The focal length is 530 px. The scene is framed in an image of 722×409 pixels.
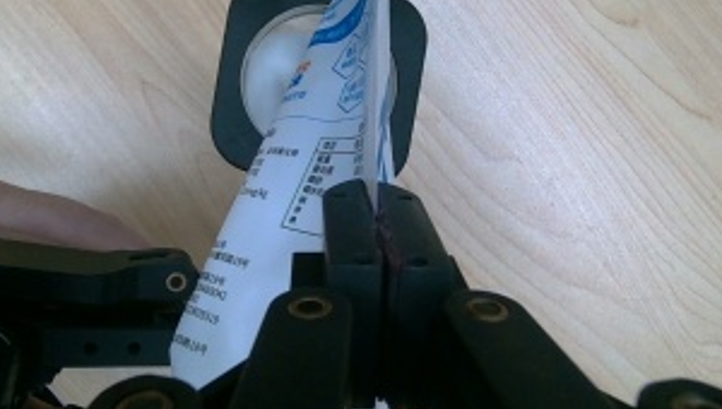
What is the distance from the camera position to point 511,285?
0.285 metres

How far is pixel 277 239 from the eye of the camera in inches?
5.22

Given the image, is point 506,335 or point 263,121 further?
point 263,121

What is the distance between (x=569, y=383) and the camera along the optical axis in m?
0.061

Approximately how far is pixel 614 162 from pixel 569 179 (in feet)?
0.087

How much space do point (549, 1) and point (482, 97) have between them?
0.203ft

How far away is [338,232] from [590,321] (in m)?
0.245

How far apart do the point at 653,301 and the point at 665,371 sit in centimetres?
3.9

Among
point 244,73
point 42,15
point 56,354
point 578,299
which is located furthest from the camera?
point 578,299

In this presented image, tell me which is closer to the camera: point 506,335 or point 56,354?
point 506,335

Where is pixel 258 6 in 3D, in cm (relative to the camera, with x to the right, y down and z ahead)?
(-3.7, -7.1, 18.5)

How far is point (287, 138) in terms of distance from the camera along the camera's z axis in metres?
0.136

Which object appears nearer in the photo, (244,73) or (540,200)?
(244,73)

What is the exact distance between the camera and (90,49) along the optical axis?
25.6cm

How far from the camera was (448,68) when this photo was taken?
27.7 centimetres

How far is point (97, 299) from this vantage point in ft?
0.395

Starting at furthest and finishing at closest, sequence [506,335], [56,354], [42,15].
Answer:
1. [42,15]
2. [56,354]
3. [506,335]

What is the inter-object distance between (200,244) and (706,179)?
0.895ft

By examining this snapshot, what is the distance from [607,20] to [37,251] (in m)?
0.287

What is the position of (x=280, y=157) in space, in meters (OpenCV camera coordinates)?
(-0.021, -0.012, 0.131)

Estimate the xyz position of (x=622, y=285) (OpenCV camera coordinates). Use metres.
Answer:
(0.140, 0.044, 0.292)

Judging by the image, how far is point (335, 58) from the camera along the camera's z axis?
0.472ft

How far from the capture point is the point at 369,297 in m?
0.080
